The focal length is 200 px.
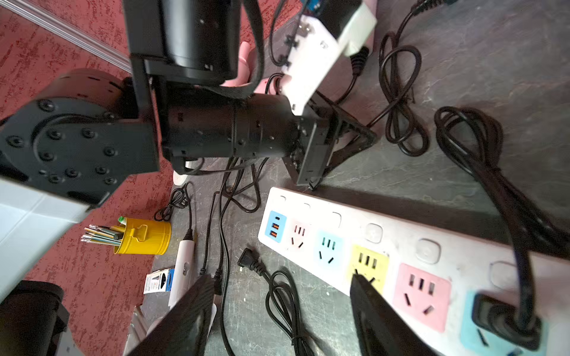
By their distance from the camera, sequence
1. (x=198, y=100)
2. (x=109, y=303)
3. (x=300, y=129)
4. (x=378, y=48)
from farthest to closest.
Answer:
(x=109, y=303)
(x=378, y=48)
(x=300, y=129)
(x=198, y=100)

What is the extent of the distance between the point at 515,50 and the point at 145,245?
0.75m

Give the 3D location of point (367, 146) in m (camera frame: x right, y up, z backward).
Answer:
(0.098, 0.029, -0.225)

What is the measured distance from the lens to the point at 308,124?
0.541 ft

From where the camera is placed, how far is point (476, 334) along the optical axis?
0.420 ft

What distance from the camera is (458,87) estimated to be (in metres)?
0.19

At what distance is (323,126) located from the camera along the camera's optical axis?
0.16 metres

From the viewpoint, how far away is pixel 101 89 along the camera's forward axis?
0.13 m

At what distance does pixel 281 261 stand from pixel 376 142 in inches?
7.75

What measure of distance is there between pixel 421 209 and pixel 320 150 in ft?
0.37

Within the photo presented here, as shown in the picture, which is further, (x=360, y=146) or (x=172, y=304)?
(x=172, y=304)

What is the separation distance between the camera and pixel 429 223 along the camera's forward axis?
183 mm

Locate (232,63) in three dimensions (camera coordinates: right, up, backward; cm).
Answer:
(-3.5, 7.4, -14.3)

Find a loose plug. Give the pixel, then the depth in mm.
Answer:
(246, 262), 316 mm

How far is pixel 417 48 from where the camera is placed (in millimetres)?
230

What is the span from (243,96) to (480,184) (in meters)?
0.21

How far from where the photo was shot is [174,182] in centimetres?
67.0

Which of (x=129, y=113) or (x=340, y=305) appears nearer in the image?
(x=129, y=113)
